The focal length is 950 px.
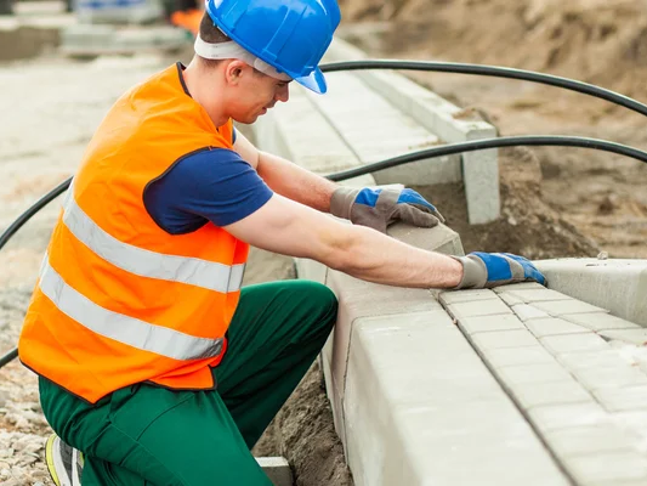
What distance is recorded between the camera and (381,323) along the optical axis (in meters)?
3.11

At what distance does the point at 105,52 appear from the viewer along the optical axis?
21.1 m

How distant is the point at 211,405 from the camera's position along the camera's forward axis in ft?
10.1

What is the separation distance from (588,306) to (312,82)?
3.98ft

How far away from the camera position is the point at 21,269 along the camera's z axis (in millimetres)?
6780

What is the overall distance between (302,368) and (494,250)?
6.49 feet

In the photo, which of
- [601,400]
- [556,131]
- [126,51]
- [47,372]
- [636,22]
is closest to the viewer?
[601,400]

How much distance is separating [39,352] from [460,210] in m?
2.88

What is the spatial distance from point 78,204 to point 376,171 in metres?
2.39

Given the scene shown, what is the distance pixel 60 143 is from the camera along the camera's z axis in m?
11.1

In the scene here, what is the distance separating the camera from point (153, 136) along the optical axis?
9.31 ft

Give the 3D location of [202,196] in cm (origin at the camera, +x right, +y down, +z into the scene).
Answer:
(-36, -14, 280)

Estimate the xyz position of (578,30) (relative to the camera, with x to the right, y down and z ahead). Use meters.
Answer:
(3.40, -2.82, 12.68)

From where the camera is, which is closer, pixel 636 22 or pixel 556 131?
pixel 556 131

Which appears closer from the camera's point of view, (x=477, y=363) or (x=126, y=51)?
(x=477, y=363)

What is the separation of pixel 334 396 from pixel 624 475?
1.68 m

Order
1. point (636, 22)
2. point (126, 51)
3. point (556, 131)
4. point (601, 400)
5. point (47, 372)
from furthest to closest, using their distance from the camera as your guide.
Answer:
1. point (126, 51)
2. point (636, 22)
3. point (556, 131)
4. point (47, 372)
5. point (601, 400)

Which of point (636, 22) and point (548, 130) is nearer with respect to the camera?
point (548, 130)

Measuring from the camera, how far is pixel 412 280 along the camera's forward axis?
122 inches

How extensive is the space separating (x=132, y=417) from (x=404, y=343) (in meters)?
0.86

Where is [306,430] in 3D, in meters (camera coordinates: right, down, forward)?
(-0.07, 0.78, 3.98)

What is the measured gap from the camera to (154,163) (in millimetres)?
2817

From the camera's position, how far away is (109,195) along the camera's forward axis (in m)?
2.86
